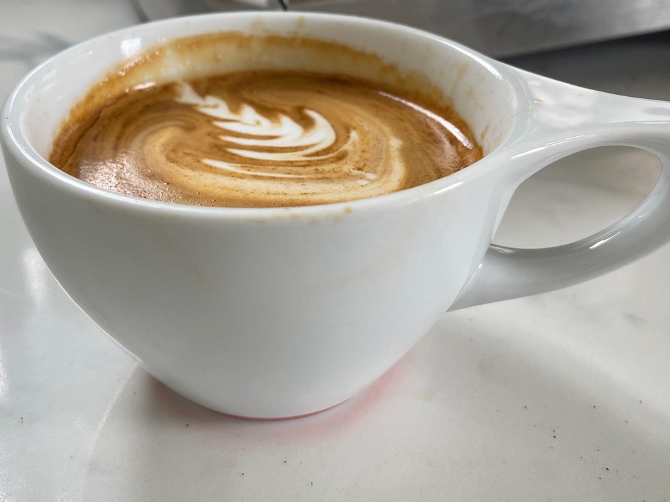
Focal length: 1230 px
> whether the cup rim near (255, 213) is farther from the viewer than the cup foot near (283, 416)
No
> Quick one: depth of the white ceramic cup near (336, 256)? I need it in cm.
19.2cm
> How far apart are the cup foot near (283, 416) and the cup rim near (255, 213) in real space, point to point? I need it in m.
0.055m
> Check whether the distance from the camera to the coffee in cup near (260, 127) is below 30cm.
Yes
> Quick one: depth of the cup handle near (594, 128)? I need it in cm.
20.7cm
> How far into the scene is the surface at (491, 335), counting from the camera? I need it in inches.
9.9in
